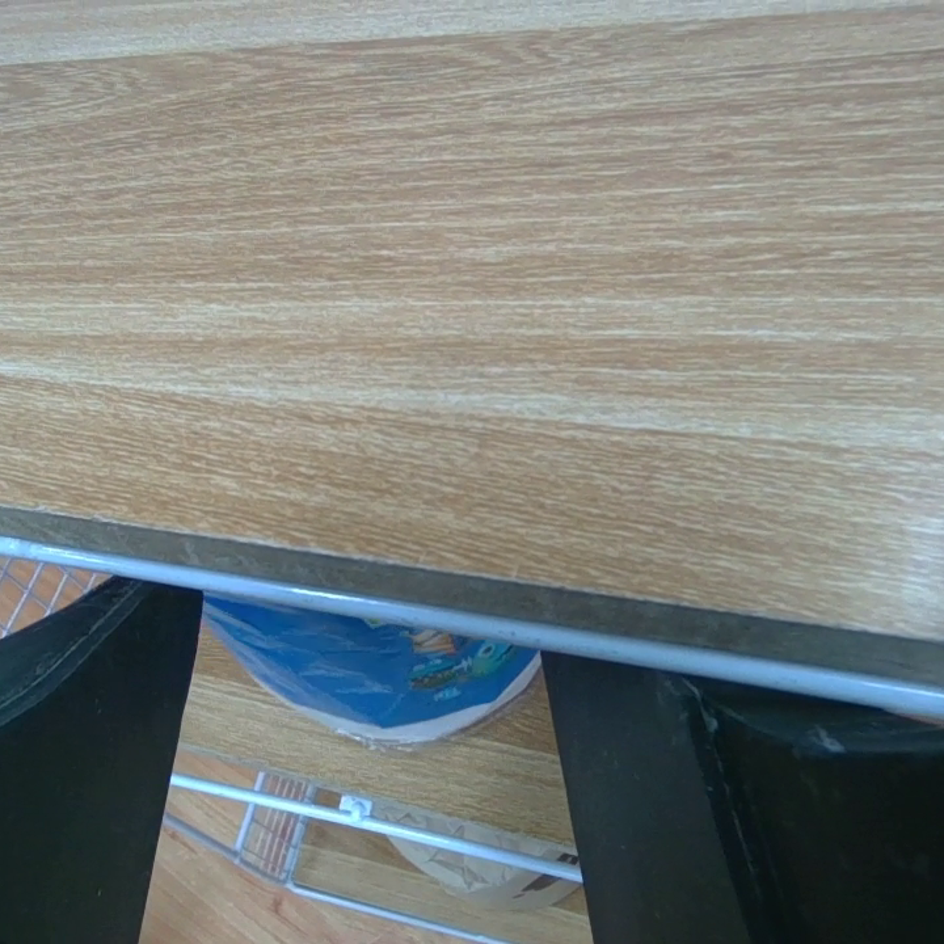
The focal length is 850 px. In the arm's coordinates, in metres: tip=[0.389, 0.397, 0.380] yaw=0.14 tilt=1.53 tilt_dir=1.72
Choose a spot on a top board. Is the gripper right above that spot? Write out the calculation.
Top board: at (489, 294)
Where the gripper would land: (366, 566)
Gap right in the picture ≈ 0.029 m
Gap up in the picture ≈ 0.001 m
Picture right, in the arm's axes = (cos(yaw), sin(yaw)) = (cos(0.14), sin(0.14)) = (0.990, 0.140)
Picture up, in the arm's axes = (-sin(yaw), cos(yaw)) = (-0.140, 0.990)
Move = gap right × picture right + gap up × picture up = 0.029 × (0.990, 0.140) + 0.001 × (-0.140, 0.990) = (0.029, 0.005) m
Target = tip + move = (0.389, 0.397) + (0.029, 0.005) = (0.418, 0.402) m
Length of the move = √(0.029² + 0.005²) = 0.029 m
Lined up (within 0.02 m)? 0.029 ≥ 0.02, so no
